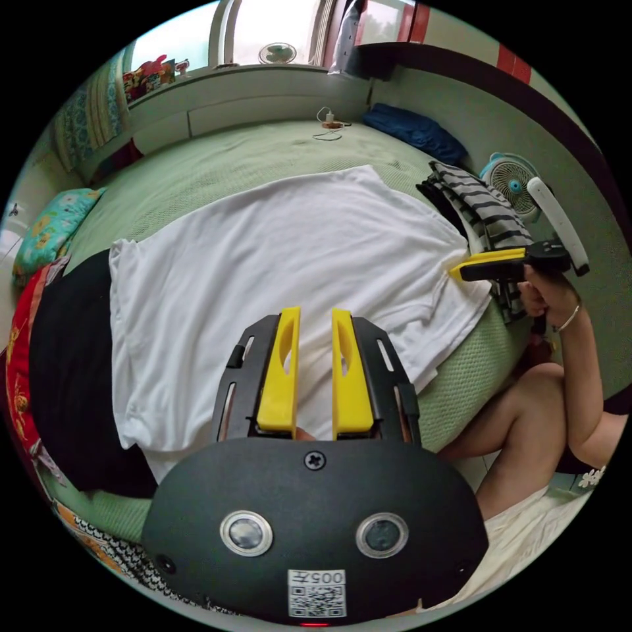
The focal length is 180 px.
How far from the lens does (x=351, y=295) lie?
25.1 centimetres

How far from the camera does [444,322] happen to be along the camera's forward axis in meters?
0.25

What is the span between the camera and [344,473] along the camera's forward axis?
0.04 meters

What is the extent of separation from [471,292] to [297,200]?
15.21 inches

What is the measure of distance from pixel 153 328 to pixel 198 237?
0.17 m

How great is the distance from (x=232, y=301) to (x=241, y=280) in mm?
34

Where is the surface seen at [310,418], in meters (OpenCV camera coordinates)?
(-0.010, 0.107, 0.188)

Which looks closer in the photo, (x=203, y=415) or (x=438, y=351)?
(x=203, y=415)

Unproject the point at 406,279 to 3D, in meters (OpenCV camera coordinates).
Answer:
(0.136, -0.065, 0.266)

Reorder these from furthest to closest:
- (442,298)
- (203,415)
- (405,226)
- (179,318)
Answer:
(405,226) > (442,298) > (179,318) > (203,415)

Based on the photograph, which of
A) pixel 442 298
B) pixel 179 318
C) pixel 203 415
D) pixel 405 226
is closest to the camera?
pixel 203 415

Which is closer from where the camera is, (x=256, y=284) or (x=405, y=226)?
(x=256, y=284)

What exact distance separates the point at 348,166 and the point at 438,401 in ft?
2.02

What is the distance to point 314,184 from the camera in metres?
0.36

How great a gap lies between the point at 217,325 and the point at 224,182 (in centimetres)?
39.2

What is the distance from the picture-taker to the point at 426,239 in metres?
0.32

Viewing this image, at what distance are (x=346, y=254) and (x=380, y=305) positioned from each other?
3.85 inches

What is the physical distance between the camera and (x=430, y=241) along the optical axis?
0.31 metres

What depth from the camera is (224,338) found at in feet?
0.69

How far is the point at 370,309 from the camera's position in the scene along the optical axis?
0.797 feet

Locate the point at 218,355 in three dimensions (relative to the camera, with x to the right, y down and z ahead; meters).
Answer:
(-0.123, 0.041, 0.203)

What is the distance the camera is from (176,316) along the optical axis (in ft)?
0.69

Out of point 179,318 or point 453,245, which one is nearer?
point 179,318
